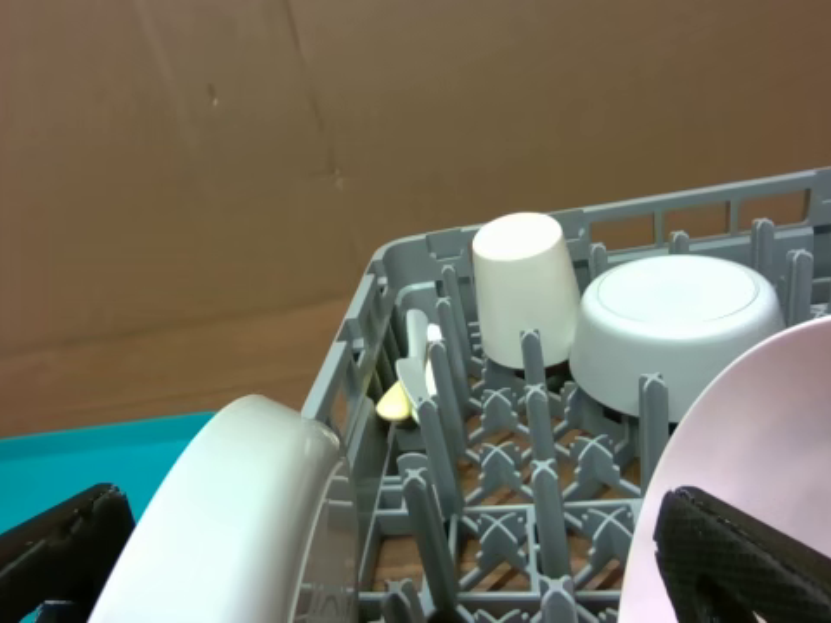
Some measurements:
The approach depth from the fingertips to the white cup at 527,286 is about 9.6 in.
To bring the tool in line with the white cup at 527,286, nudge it right.
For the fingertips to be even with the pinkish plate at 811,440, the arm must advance 1.8 in.
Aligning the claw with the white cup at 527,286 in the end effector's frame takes 3.1 in right and 2.2 in down.
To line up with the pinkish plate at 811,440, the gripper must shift right.
